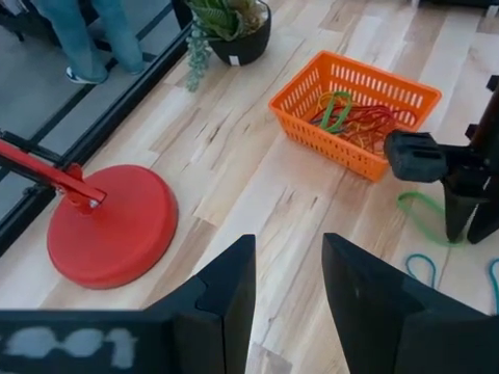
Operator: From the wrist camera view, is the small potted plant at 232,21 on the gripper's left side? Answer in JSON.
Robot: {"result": true}
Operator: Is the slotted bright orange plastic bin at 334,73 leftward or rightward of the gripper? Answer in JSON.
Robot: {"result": "right"}
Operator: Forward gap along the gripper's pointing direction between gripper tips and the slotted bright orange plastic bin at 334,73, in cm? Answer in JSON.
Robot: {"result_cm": 34.8}
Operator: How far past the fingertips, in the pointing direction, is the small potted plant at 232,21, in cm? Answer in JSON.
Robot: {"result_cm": 39.2}
